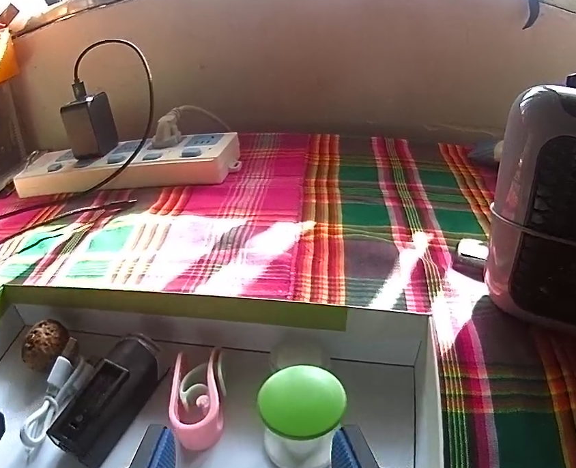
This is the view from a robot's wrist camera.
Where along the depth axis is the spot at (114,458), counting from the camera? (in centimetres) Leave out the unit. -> 15.4
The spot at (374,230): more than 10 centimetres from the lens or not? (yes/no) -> yes
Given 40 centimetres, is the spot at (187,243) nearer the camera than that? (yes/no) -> yes
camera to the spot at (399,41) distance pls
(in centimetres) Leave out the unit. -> 44.8
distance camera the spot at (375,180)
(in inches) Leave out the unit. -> 14.9
